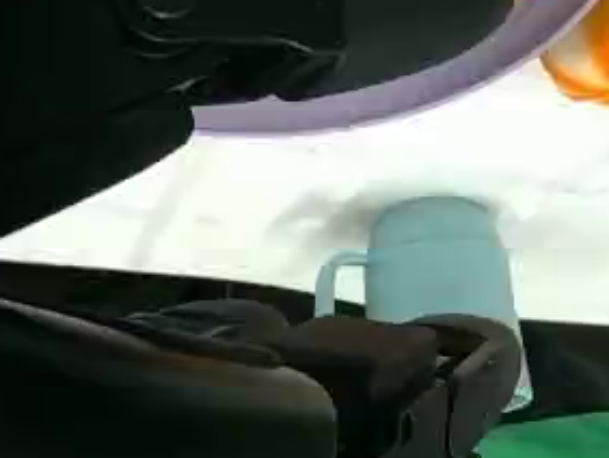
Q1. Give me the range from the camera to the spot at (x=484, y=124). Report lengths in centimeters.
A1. Estimated at 35.1 centimeters.

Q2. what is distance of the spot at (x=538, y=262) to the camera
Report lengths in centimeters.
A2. Roughly 50.9 centimeters.

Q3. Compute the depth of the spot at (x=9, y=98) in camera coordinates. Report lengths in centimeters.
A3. 7.3 centimeters or so.

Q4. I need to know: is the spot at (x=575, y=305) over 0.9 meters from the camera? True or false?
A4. false

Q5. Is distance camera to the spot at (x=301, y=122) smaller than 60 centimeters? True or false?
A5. true

